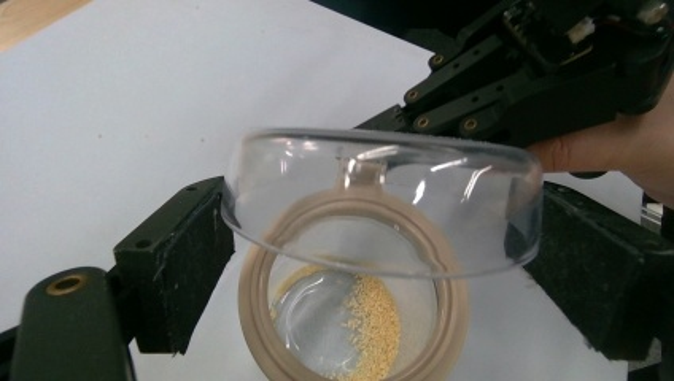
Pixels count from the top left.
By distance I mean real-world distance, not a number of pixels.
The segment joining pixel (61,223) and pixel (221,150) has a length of 10.9 centimeters.
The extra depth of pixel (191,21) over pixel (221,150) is 6.7 centimeters.
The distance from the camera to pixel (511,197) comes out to 8.6 centimeters.
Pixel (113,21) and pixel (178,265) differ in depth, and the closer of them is pixel (178,265).
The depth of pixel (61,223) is 21.5 centimeters.
